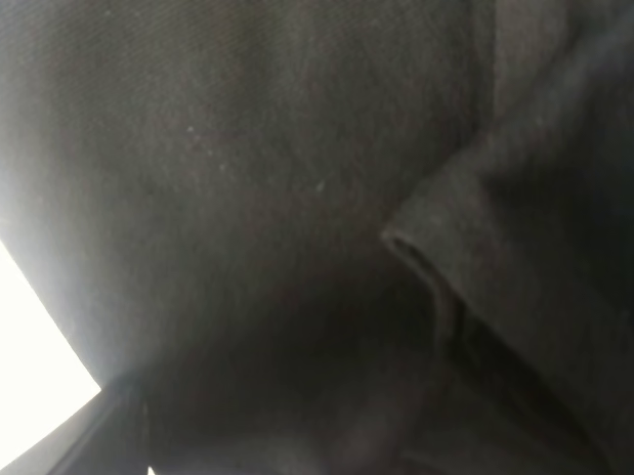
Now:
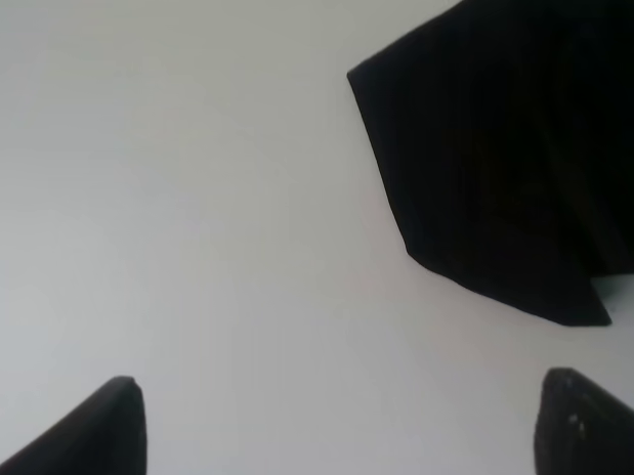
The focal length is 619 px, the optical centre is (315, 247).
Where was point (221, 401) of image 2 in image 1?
out of view
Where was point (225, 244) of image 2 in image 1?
out of view
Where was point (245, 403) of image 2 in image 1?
out of view
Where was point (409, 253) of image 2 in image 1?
out of view
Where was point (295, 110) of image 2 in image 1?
out of view
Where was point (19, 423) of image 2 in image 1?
out of view
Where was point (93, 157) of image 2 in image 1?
out of view
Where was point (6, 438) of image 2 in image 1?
out of view
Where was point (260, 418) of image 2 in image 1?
out of view
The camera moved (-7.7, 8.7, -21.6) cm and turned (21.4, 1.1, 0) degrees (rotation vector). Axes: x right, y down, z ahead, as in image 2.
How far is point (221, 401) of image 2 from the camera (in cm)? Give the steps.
In image 1: out of view, so can't triangulate
Estimated depth ≈ 29.7 cm
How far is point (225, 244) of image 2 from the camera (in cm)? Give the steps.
In image 1: out of view, so can't triangulate
Estimated depth ≈ 29.6 cm
